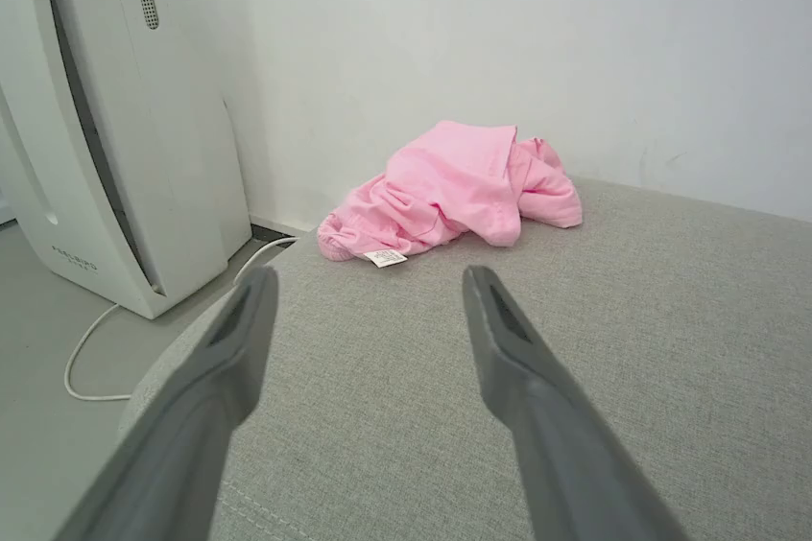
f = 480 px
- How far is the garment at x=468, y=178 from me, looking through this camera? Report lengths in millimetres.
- 407 millimetres.
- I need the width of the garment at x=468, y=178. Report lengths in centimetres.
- Somewhere near 19.6 centimetres.
